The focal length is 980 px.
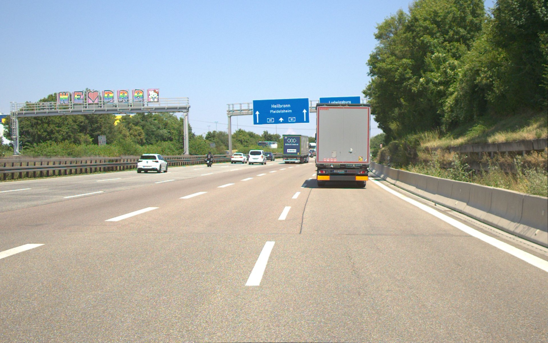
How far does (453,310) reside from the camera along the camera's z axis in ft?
32.8

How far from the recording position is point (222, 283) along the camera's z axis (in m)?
12.0

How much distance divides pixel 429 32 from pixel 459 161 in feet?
65.5

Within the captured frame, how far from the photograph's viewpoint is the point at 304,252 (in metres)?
15.9

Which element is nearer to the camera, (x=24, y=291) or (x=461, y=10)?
(x=24, y=291)

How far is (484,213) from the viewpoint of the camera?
24385 millimetres

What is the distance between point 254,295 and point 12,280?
125 inches

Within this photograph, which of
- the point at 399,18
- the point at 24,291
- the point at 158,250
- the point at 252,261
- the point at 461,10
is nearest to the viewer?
the point at 24,291

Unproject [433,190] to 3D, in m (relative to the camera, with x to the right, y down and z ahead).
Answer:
(6.16, 0.84, 37.33)

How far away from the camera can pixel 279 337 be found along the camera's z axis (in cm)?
846

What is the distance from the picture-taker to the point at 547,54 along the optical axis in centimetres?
3080

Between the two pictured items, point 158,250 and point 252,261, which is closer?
point 252,261

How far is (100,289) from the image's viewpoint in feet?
37.4

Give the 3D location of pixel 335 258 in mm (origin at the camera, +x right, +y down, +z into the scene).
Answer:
(977, 1383, 15011)

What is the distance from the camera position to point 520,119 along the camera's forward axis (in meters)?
36.7

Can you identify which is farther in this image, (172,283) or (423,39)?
(423,39)

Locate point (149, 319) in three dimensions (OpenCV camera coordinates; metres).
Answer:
(-1.17, 1.43, 9.32)

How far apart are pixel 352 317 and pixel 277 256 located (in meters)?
5.81

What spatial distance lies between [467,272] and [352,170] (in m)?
31.8

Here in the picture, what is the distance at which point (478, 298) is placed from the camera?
35.7ft

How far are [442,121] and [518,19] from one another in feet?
95.4

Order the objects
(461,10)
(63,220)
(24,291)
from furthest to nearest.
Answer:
(461,10), (63,220), (24,291)

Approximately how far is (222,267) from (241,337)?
524cm
